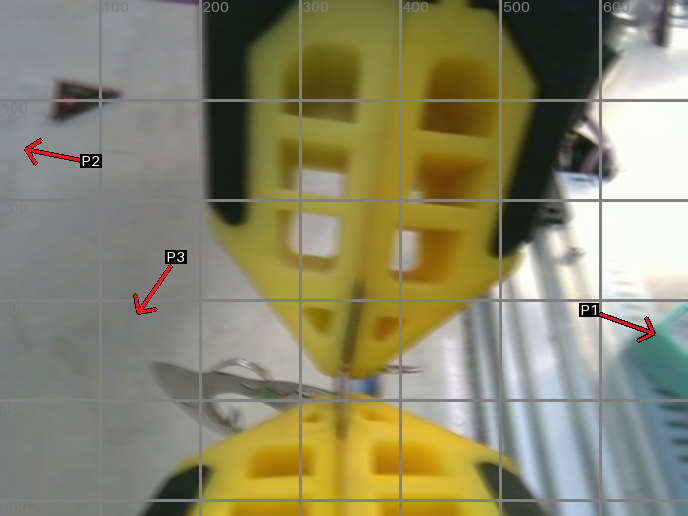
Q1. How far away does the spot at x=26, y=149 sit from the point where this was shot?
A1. roughly 380 millimeters

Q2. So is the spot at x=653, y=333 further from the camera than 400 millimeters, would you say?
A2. nope

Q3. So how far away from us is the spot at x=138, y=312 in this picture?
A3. roughly 296 millimeters

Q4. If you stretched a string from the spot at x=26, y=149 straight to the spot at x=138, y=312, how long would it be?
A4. roughly 215 millimeters

